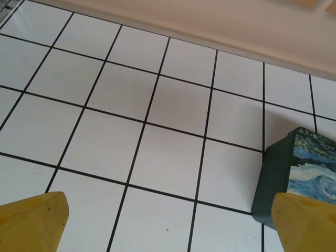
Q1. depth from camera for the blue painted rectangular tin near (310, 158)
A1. about 259 mm

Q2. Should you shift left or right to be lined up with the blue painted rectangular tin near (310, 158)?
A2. right

